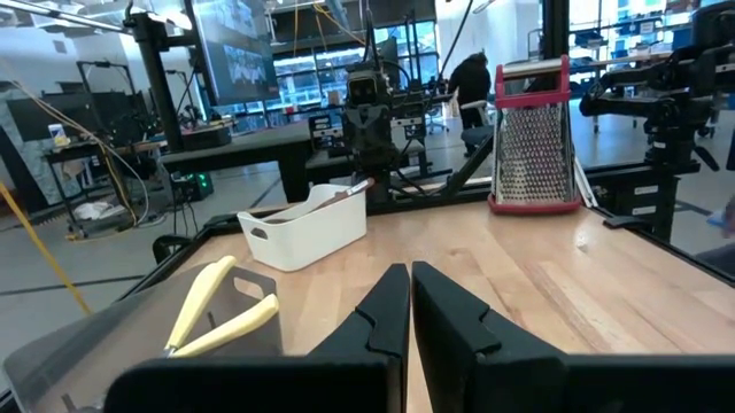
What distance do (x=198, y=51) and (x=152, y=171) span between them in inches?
169.13

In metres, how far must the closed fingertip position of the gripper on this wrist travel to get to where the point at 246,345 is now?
0.28

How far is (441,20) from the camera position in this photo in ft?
12.72

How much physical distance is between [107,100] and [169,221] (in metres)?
1.55

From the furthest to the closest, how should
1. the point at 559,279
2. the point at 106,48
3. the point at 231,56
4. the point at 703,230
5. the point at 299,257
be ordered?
the point at 106,48, the point at 703,230, the point at 231,56, the point at 299,257, the point at 559,279

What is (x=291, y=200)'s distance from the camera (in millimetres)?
1134

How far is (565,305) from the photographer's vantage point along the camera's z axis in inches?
15.41

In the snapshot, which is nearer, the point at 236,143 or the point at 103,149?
the point at 236,143

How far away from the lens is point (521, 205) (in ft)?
2.10

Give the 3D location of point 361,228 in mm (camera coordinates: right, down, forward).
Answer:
(-16, 32, 650)

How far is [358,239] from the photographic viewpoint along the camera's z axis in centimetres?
65.4

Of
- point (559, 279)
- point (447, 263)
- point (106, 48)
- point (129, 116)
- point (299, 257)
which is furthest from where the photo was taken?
point (106, 48)

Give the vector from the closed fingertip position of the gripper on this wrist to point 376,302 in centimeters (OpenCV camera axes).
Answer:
(-0.9, 0.0, -3.1)

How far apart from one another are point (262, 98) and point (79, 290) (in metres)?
2.46

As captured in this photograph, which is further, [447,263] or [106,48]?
[106,48]

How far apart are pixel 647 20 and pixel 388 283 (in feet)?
16.79

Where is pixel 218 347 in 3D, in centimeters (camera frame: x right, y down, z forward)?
(-13.4, 12.1, 32.6)

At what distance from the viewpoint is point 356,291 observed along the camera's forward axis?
483 mm

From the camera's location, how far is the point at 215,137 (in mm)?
1116

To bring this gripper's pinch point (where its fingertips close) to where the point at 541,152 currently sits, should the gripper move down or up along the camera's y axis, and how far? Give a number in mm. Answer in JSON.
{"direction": "up", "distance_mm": 117}

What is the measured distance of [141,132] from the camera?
4.53 metres

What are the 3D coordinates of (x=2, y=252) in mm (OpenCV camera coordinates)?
(-3792, 440, 3801)

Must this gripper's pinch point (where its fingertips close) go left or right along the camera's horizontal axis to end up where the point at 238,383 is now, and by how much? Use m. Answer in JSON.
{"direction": "left", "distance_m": 0.023}

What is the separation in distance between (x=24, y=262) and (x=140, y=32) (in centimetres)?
369.0

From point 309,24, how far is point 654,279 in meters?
4.39

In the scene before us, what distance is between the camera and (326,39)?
13.359ft

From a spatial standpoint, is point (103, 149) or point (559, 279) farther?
point (103, 149)
